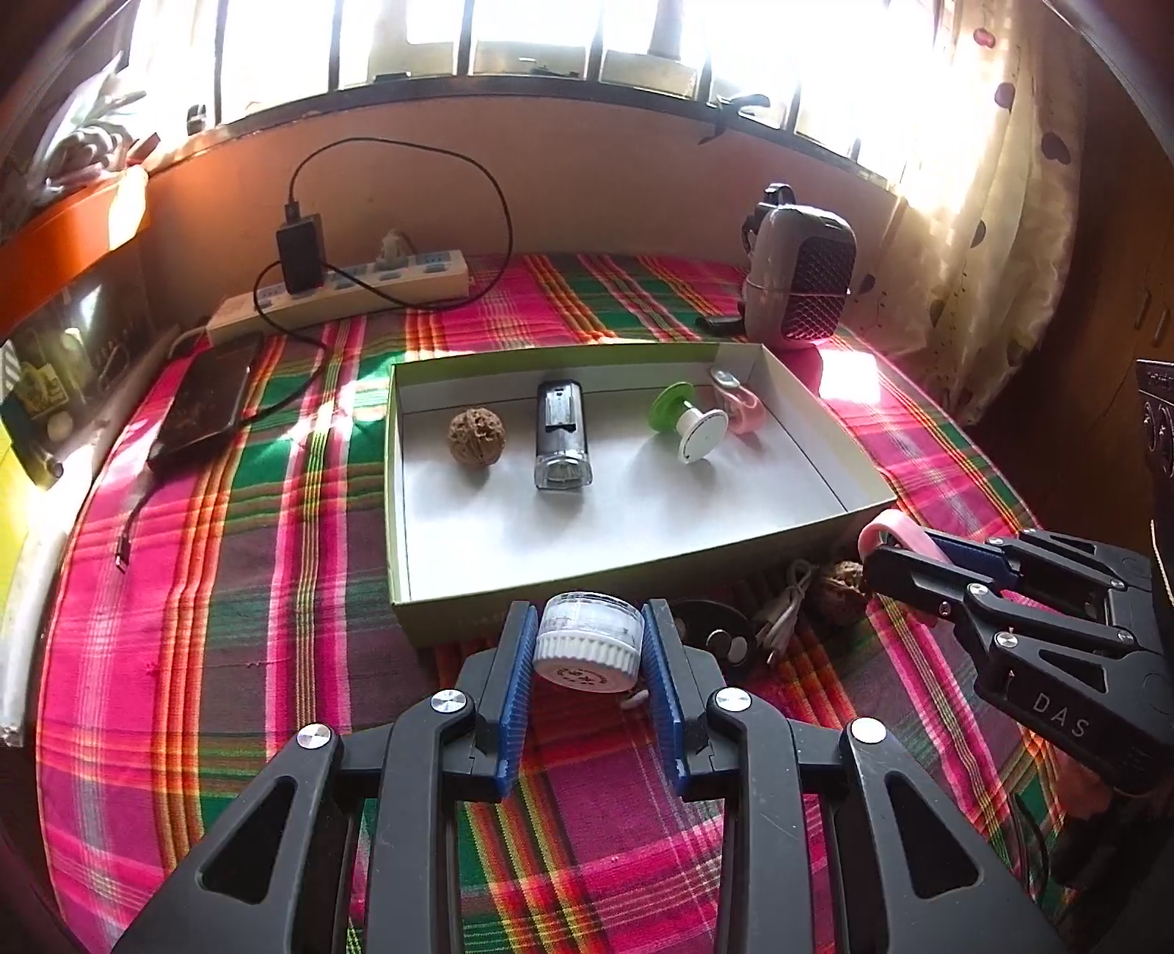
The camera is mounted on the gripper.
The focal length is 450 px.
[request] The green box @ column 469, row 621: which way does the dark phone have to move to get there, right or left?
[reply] right
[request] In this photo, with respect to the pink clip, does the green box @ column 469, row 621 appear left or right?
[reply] left
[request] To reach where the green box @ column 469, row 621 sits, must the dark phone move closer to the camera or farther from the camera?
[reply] closer
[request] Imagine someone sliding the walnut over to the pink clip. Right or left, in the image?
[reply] right
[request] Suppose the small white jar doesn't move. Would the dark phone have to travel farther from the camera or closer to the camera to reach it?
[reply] closer
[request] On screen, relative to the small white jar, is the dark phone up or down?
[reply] up
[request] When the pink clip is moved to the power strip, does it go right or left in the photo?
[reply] left
